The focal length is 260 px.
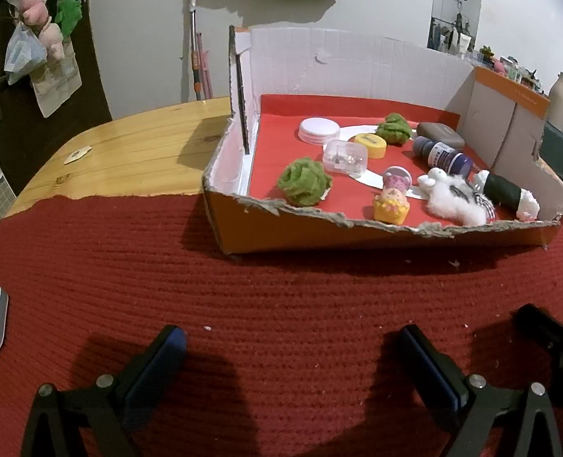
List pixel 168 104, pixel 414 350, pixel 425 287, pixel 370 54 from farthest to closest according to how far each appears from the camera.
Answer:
pixel 168 104
pixel 370 54
pixel 425 287
pixel 414 350

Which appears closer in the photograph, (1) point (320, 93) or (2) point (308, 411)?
(2) point (308, 411)

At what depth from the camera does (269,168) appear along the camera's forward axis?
0.198 metres

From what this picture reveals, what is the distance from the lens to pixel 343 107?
0.871 ft

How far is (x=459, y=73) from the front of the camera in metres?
0.214

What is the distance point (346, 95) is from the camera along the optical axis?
10.19 inches

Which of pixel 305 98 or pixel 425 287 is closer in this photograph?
pixel 425 287

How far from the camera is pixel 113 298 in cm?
12.3

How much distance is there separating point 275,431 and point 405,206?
0.434 feet

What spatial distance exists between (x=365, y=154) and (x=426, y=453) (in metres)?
0.196

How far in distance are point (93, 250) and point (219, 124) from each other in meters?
0.208

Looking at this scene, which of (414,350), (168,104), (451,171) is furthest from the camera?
(168,104)

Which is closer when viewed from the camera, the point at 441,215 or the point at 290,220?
the point at 290,220

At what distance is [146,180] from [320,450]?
0.241 metres

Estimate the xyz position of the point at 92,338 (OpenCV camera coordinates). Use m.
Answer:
(-0.109, 0.058, 0.105)

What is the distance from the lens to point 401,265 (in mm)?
132

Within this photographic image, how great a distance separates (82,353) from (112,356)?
2.5 centimetres

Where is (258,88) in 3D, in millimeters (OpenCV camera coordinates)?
(-26, -156, 253)

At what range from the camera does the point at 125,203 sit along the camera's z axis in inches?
7.21

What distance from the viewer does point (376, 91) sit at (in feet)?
0.827

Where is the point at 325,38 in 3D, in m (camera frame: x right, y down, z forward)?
(0.044, -0.206, 0.215)

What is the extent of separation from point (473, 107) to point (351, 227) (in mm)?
300

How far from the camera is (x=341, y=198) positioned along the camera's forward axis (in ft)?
0.546
